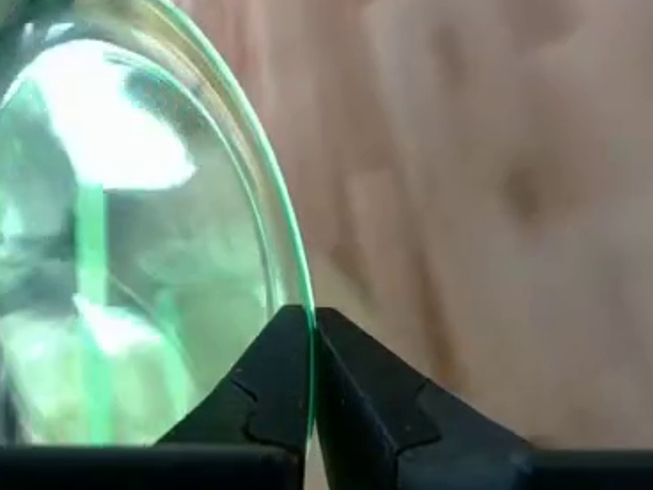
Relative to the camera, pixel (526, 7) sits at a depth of 16.7 inches.
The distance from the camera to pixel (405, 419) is 2.6 inches.
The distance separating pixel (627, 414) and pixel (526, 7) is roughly 11.0 inches.
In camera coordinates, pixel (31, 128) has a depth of 5.9 inches.
